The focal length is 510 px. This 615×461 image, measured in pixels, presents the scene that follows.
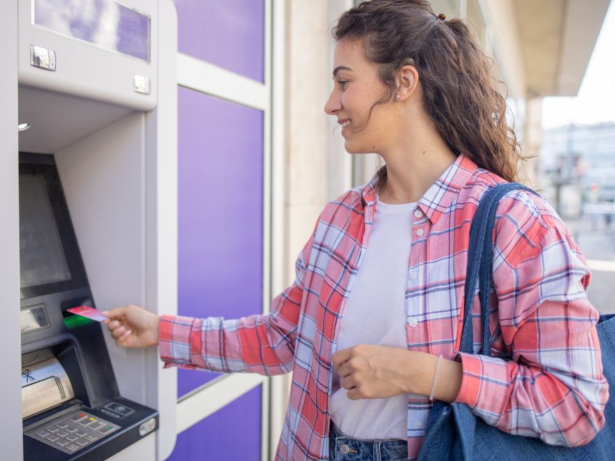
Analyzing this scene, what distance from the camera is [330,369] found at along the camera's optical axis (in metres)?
1.11

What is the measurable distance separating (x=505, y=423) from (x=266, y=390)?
4.93ft

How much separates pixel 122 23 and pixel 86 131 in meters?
0.27

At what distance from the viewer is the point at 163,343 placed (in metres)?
1.27

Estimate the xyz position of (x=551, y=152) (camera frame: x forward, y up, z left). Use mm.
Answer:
(29530, 4557, -14281)

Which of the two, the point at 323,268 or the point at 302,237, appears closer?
the point at 323,268

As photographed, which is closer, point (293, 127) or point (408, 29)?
point (408, 29)

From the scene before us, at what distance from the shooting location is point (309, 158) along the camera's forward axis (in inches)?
101

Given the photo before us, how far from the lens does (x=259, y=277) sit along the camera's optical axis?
2.13 m

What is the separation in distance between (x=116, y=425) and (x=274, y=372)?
1.41 feet

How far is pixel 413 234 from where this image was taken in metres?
1.09

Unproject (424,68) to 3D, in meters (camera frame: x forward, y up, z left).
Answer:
(1.15, 0.37, -0.27)

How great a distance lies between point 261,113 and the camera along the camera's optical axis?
82.2 inches

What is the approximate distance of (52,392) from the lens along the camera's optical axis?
1189 mm

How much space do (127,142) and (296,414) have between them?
0.76 m

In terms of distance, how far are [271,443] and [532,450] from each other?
5.27 feet

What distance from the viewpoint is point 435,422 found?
0.92 m

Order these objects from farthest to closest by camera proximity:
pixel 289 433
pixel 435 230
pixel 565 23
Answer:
pixel 565 23 > pixel 289 433 > pixel 435 230

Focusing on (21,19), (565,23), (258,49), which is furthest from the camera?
(565,23)

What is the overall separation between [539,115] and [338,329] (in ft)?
46.7

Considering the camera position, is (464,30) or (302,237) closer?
(464,30)

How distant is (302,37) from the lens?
2.42 m

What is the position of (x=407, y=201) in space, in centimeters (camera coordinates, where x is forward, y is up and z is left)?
(117, 7, -23)
